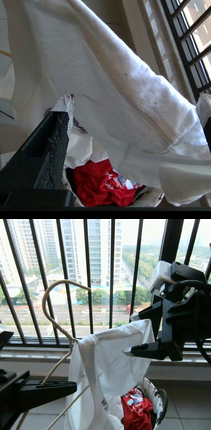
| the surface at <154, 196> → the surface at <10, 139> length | 45.1 cm |
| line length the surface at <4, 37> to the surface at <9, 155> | 70.3 cm |
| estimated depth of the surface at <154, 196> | 54.2 cm |
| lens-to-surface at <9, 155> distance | 56.0 cm |
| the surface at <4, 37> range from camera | 100.6 cm |
